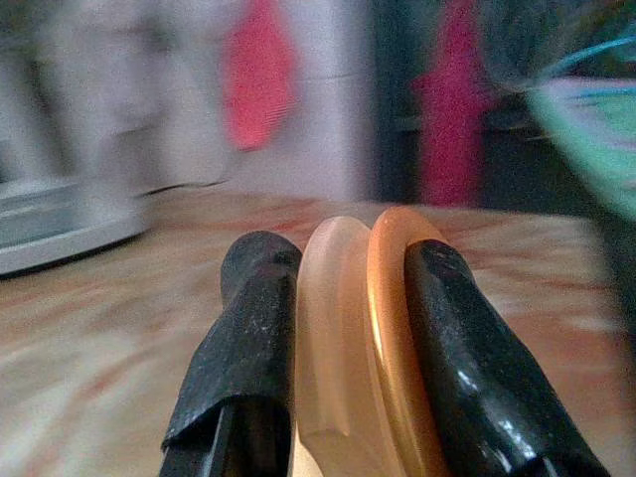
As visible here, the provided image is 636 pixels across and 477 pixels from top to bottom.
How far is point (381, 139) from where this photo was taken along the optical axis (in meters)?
0.769

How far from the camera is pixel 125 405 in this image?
0.260 m

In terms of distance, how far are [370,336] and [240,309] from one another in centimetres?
2.4

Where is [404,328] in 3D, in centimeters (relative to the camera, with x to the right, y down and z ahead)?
(1.5, 1.7, 7.4)

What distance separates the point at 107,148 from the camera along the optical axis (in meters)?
0.825

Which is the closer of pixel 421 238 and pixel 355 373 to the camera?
pixel 355 373

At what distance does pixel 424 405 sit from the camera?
65 mm

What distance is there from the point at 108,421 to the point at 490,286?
29.8cm

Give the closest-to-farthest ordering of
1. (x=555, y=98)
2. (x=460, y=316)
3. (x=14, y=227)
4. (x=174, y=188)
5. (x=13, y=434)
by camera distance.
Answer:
(x=460, y=316) → (x=13, y=434) → (x=14, y=227) → (x=555, y=98) → (x=174, y=188)

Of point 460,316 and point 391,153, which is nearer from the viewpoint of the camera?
point 460,316

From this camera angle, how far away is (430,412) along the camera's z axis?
0.065m

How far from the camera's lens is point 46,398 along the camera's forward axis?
0.904ft

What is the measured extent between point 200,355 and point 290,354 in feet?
0.048

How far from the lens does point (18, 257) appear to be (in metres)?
0.444

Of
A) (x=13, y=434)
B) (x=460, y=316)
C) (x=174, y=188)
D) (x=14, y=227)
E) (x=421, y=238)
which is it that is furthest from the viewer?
(x=174, y=188)

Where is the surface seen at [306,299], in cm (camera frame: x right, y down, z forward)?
(-0.3, 1.2, 8.1)

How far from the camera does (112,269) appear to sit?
45.6 cm

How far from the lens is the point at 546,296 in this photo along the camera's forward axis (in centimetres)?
31.4

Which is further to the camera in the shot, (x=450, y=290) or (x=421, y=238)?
(x=421, y=238)

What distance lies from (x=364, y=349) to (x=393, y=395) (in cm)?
1.1

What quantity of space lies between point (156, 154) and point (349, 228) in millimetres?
882

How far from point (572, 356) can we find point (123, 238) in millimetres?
493

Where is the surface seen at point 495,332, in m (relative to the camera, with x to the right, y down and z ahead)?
(0.027, 0.015, 0.062)
